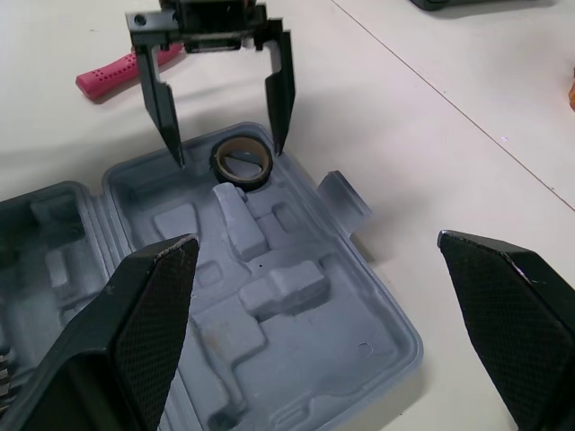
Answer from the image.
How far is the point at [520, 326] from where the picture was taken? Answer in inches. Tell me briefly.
The z-distance from the camera to the point at [520, 326] is 2.7in.

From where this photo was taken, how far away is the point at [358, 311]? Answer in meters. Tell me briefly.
Looking through the camera, the point at [358, 311] is about 0.199m away.

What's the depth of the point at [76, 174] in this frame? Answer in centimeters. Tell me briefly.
Along the camera's viewing axis, the point at [76, 174] is 25.1cm out.

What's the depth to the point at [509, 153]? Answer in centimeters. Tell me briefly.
The point at [509, 153] sits 29.3cm from the camera.

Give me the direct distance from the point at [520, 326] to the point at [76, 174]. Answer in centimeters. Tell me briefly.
The distance of the point at [520, 326] from the point at [76, 174] is about 27.5cm.

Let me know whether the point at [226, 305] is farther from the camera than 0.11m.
yes

